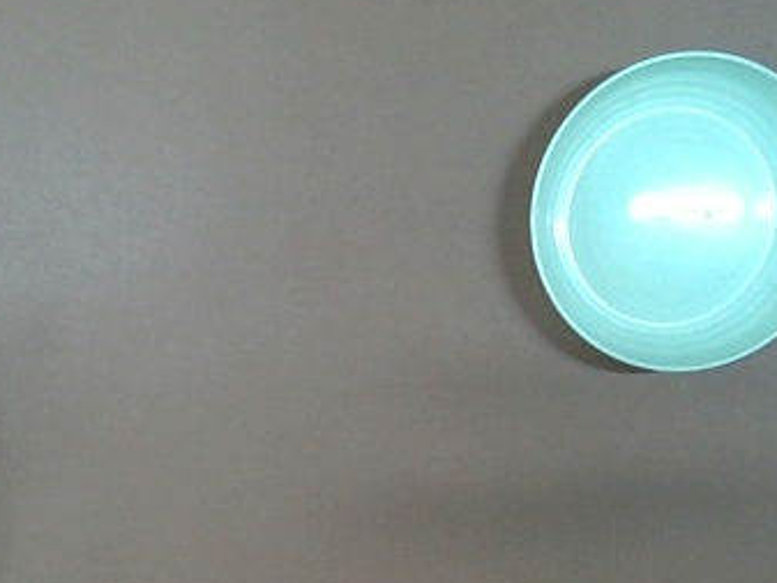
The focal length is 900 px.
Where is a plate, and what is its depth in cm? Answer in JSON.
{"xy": [688, 194], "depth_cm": 57.8}
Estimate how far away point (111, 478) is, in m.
0.614
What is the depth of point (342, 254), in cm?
59.0
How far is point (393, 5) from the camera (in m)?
0.566
